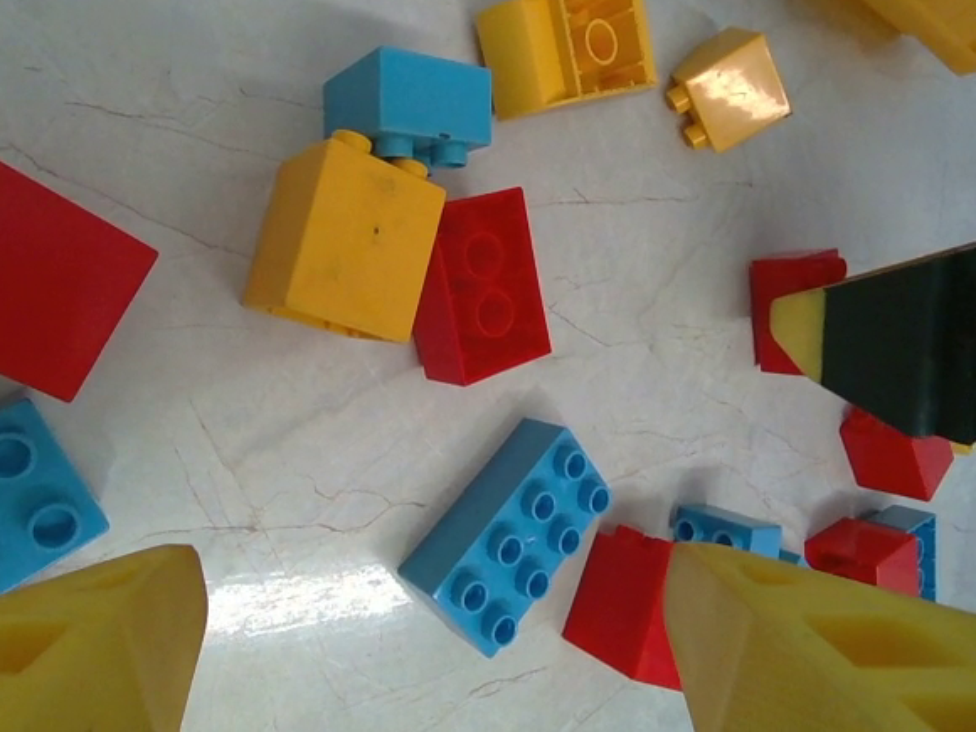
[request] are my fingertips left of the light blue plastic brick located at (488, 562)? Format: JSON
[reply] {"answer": true}
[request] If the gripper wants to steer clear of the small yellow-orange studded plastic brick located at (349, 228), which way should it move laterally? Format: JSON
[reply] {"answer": "right"}
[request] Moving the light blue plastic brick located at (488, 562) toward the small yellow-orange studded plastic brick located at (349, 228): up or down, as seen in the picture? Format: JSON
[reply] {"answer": "up"}
